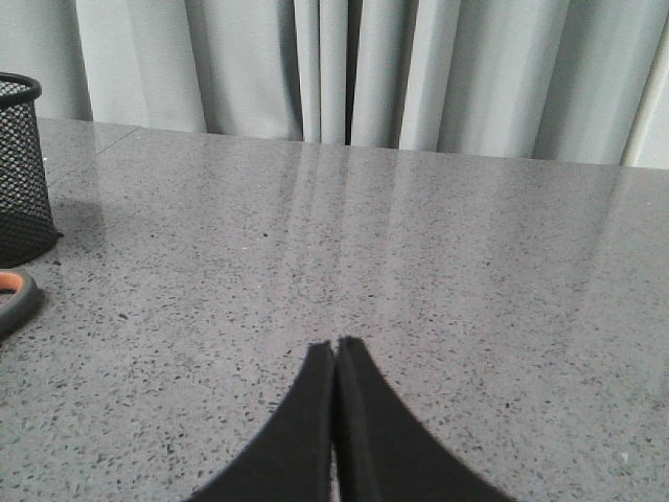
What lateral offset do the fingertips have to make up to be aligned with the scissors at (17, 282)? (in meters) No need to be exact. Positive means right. -0.16
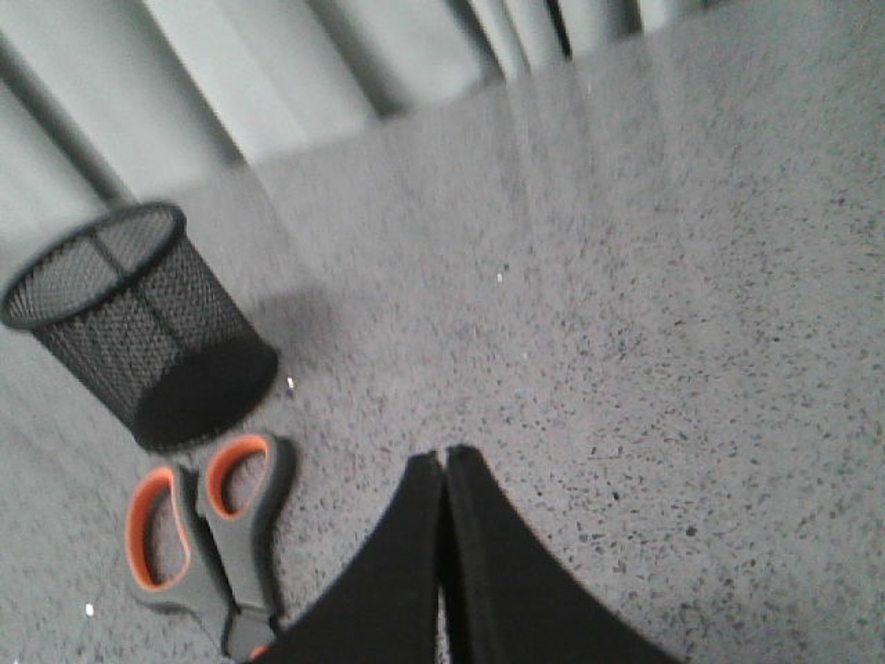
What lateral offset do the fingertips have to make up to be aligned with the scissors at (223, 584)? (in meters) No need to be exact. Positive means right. -0.08
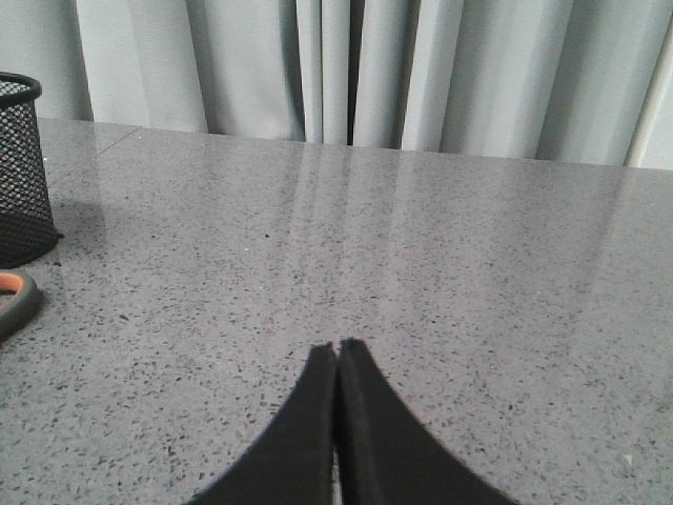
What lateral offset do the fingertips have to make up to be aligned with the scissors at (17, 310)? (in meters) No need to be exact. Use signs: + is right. -0.15
